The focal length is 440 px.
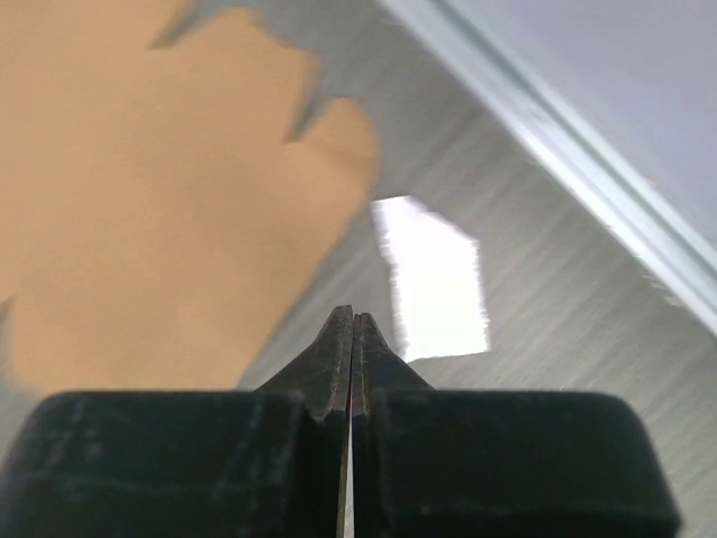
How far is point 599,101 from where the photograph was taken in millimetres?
223

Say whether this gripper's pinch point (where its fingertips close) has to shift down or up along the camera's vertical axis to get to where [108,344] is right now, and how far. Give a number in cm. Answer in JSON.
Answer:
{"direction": "down", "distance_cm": 2.7}

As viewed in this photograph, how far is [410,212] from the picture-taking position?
24.4 centimetres

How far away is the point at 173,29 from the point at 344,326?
21.2 cm

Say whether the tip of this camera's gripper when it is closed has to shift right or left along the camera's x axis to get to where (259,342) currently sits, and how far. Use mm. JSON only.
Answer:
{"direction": "left", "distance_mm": 55}

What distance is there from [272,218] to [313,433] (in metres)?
0.211

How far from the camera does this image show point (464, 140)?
0.242 metres

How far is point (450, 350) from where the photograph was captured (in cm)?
24.9

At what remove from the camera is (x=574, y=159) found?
0.785 feet

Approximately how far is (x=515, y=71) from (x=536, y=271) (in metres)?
0.110

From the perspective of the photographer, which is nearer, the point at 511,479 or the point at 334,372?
the point at 511,479

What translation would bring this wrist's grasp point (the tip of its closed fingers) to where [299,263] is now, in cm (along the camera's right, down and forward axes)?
(-3.1, -2.1, 9.7)

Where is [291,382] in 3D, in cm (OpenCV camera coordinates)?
(-1.3, 2.2, 8.6)

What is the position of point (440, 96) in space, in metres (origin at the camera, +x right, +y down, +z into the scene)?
(0.045, -0.095, 0.241)

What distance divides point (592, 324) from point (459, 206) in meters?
0.100

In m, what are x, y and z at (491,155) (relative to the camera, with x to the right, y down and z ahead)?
(0.072, -0.063, 0.242)

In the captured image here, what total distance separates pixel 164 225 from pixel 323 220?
9.1cm

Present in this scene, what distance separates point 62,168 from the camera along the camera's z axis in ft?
0.816

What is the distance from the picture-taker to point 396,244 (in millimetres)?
246

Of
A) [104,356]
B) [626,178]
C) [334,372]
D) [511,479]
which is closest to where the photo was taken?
[511,479]

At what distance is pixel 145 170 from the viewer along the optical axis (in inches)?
9.72

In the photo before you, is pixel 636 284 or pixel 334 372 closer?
pixel 334 372

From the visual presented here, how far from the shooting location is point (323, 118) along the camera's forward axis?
242mm

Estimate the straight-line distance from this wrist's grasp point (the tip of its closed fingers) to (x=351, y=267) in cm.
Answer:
10.2

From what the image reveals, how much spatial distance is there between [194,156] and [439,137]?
0.137m

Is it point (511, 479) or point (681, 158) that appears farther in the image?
point (681, 158)

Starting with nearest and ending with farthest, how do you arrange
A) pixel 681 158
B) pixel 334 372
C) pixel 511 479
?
pixel 511 479 < pixel 334 372 < pixel 681 158
